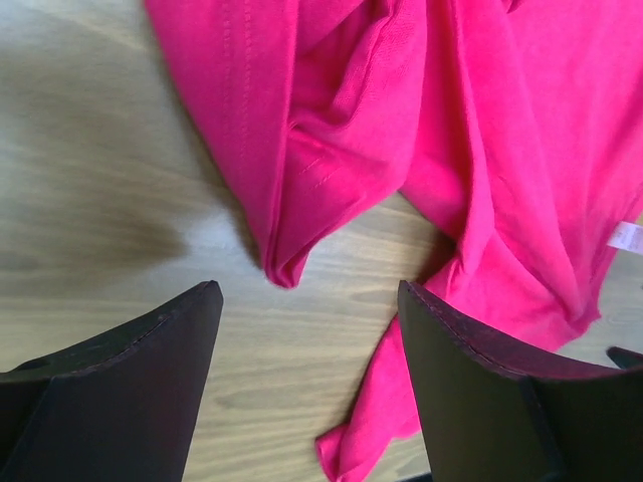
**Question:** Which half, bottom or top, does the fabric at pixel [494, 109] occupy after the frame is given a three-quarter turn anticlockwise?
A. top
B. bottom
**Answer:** B

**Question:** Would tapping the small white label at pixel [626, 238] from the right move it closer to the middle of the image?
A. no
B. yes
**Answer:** B

